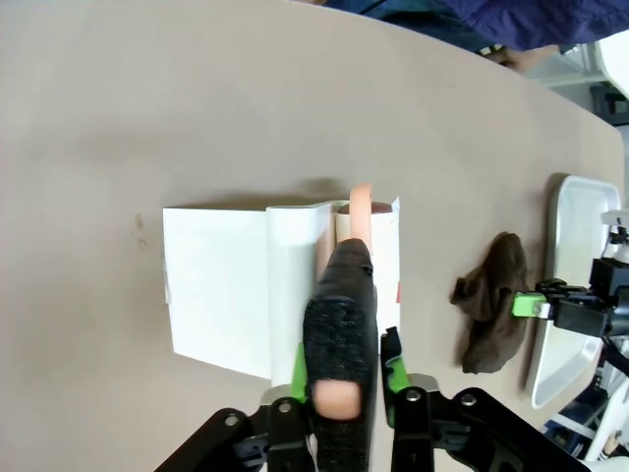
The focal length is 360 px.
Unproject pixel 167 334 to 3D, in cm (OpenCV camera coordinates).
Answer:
(-10.5, 6.7, 23.4)

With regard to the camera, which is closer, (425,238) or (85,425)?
(85,425)

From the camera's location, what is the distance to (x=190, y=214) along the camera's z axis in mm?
213

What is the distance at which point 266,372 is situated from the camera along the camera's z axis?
20.2 cm

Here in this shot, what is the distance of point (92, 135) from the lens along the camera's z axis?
194mm

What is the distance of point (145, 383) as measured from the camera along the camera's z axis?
231mm

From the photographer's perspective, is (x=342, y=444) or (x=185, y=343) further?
(x=185, y=343)

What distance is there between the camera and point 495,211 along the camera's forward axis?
1.191ft

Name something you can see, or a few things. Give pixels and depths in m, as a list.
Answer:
- brownish bench (197, 107): 0.221 m
- silver tray (578, 236): 0.471 m
- dark brown cloth (488, 299): 0.351 m
- lint roller (362, 230): 0.187 m
- white folded stand (220, 291): 0.209 m

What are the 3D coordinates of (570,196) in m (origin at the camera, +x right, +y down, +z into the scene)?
(0.385, -0.068, 0.439)

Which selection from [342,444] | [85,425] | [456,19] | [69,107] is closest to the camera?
[342,444]

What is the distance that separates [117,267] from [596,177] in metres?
0.708

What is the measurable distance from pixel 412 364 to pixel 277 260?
0.768ft

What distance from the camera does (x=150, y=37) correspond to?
198 millimetres

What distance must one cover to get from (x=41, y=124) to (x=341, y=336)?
0.227 m

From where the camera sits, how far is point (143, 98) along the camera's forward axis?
0.672ft

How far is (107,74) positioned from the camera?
0.626 feet

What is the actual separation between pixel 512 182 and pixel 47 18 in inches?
18.73
